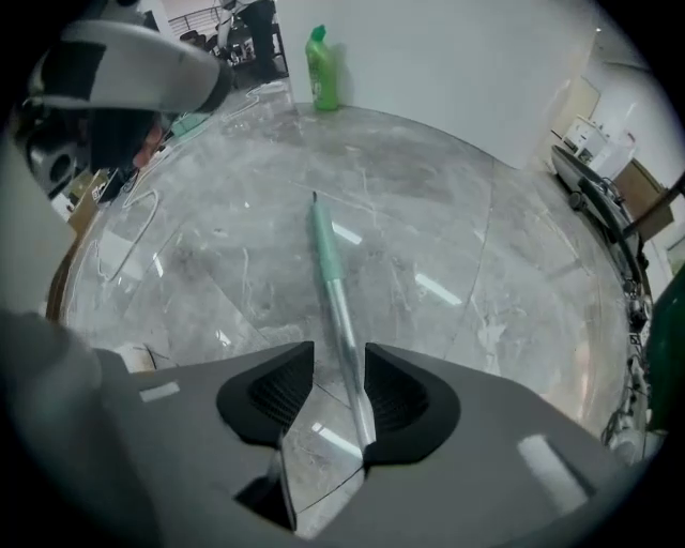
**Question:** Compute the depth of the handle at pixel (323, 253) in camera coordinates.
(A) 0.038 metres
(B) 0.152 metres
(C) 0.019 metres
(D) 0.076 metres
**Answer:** (B) 0.152 metres

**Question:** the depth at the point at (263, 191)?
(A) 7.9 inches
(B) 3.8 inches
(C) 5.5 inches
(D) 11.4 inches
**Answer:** (A) 7.9 inches

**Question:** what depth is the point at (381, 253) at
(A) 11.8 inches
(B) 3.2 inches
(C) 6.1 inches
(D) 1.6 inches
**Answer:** (C) 6.1 inches

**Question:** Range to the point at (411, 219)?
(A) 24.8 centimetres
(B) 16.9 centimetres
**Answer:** (B) 16.9 centimetres

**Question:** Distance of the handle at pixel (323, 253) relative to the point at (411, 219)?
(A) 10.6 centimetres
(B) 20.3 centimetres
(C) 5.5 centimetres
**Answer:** (A) 10.6 centimetres

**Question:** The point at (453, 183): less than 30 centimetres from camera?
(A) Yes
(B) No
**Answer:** (A) Yes

